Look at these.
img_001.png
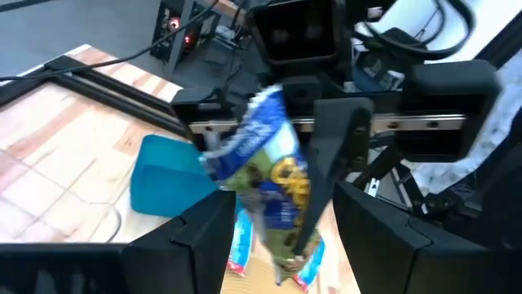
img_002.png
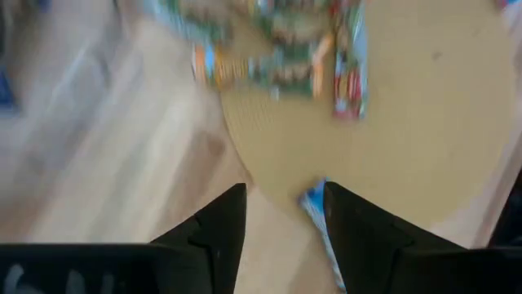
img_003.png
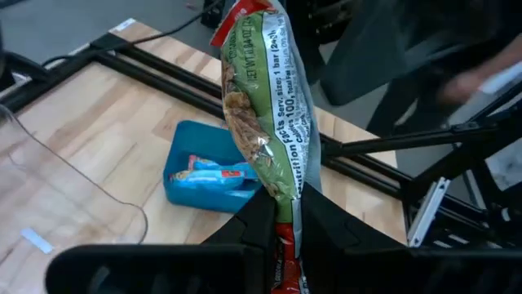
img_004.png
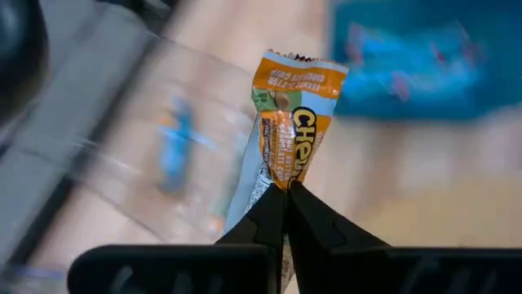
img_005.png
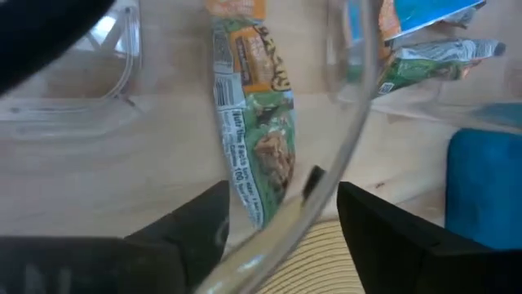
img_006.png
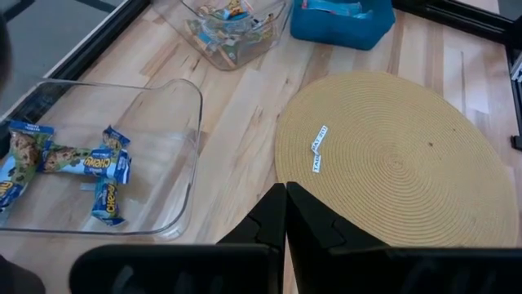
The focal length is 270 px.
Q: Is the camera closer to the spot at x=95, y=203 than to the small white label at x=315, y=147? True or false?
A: True.
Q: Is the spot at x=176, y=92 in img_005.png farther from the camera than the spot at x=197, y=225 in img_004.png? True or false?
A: False.
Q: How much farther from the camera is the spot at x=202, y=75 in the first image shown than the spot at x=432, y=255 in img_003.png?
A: 211.8 cm.
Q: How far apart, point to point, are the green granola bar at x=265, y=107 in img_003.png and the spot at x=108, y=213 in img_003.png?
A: Around 36.5 cm.
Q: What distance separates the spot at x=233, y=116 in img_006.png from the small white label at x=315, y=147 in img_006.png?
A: Around 13.5 cm.
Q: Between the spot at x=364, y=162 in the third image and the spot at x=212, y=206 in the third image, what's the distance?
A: Around 37.0 cm.
